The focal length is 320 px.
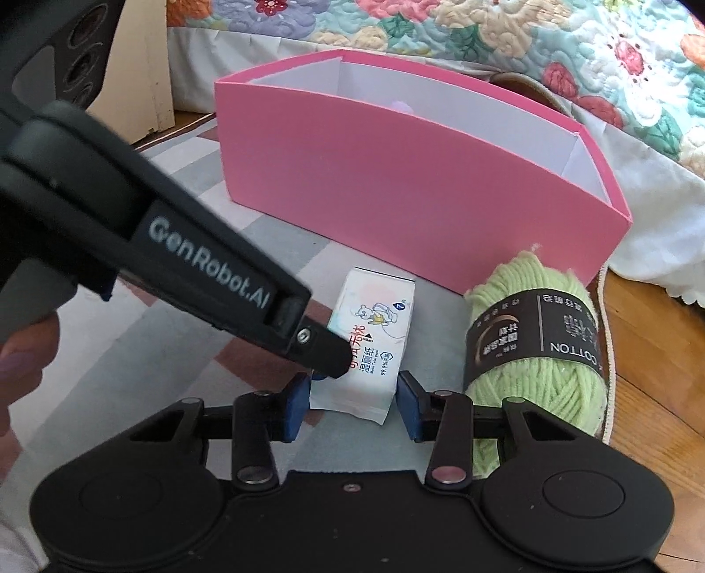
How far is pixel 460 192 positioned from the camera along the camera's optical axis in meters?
0.161

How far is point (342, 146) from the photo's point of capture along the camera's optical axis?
0.175 metres

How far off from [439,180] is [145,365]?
0.627 ft

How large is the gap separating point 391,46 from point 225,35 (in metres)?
0.228

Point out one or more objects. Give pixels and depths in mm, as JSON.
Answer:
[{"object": "floral quilt", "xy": [484, 35], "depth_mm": 243}, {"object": "pink box", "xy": [396, 176], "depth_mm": 174}, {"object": "green yarn ball", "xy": [529, 282], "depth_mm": 141}]

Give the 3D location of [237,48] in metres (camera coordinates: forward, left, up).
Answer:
(0.330, 0.154, 0.349)

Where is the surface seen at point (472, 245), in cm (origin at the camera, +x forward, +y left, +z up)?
(18.2, -7.1, 3.5)

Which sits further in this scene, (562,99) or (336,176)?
(562,99)

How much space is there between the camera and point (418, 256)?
0.209 meters

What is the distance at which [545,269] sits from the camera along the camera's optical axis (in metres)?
0.143

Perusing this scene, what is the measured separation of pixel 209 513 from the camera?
0.044m

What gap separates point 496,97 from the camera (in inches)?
10.04

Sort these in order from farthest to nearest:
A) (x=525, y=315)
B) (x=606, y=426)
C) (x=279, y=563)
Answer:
(x=606, y=426) → (x=525, y=315) → (x=279, y=563)

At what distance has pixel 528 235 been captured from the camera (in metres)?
0.158

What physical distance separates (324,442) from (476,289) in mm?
114

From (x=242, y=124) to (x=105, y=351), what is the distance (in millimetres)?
171

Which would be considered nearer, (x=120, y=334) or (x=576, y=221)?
(x=576, y=221)

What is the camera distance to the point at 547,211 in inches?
5.57
